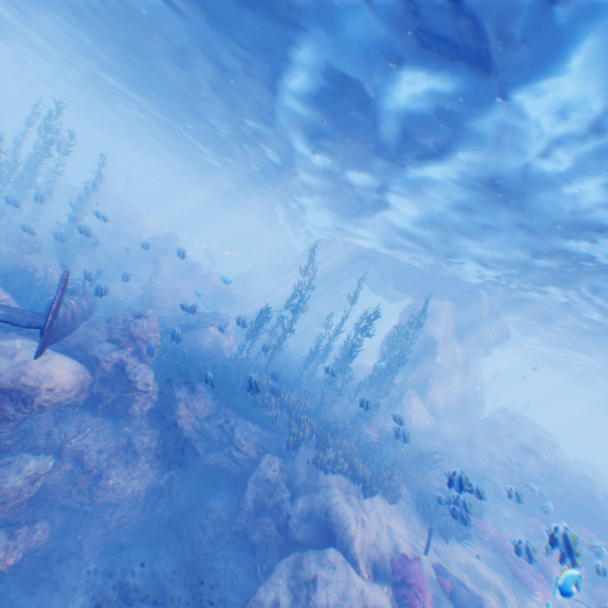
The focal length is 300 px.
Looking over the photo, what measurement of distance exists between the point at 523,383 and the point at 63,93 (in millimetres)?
105225

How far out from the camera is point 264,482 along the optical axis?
10.1 m

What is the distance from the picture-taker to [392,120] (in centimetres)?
1111

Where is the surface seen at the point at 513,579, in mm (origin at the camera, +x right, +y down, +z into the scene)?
(7940, 10461, 11523)

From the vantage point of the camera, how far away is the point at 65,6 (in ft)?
52.5

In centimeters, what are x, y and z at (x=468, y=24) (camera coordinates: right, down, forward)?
(371, -631, 685)

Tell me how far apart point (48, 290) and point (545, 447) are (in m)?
29.4

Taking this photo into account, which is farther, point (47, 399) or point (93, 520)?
point (93, 520)

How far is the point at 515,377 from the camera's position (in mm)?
75125

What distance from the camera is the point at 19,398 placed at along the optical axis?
7227mm

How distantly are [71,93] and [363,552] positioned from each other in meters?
49.9

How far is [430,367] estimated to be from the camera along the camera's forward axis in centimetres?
2116

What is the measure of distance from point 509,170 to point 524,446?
59.3 feet

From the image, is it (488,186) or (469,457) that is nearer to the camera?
(488,186)

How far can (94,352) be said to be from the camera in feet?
31.1

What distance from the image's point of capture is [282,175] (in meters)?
23.3

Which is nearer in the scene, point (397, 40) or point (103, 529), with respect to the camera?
point (397, 40)

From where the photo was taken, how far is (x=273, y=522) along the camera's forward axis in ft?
31.0

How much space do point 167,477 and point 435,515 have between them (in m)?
10.9

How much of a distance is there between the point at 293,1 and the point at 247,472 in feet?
48.9

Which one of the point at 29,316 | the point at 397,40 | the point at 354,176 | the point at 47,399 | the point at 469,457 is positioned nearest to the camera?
the point at 29,316

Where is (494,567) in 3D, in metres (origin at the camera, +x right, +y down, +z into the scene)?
(7.35, 10.18, 11.73)

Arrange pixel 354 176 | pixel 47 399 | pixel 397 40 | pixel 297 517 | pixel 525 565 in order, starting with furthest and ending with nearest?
pixel 354 176 → pixel 525 565 → pixel 297 517 → pixel 397 40 → pixel 47 399
